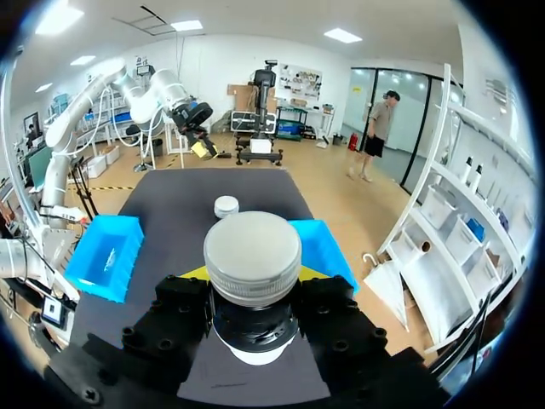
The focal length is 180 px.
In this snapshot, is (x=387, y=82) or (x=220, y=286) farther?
(x=387, y=82)

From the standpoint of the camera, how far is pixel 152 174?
27.83 inches

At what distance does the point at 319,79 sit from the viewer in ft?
11.987

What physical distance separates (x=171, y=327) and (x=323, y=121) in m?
5.027

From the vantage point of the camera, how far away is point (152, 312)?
2.26 inches

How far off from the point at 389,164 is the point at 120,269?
4.138 m

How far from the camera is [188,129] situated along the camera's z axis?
0.454m

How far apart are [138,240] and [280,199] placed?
1.608 feet

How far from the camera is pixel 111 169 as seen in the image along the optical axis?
2127 mm

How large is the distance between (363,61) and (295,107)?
233.2 cm

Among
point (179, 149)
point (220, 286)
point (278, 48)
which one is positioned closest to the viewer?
point (220, 286)

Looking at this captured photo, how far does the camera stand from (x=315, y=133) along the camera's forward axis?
424.9 cm

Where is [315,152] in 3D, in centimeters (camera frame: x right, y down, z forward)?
(105.2, -95.0, 341.5)

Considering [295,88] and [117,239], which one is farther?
[295,88]

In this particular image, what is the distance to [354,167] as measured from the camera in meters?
3.057

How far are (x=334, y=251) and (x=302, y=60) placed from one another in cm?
460.8

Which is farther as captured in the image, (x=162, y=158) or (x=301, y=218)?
(x=162, y=158)

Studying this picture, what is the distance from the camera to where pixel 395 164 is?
9.429 feet

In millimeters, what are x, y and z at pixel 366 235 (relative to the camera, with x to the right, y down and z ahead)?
(1092, 379, 1648)

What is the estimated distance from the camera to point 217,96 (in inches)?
139.49

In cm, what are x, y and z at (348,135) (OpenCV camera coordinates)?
(230.4, -173.4, 423.2)

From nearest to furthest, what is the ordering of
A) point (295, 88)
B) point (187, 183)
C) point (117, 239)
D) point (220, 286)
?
point (220, 286), point (117, 239), point (187, 183), point (295, 88)

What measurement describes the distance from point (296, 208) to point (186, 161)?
2420mm
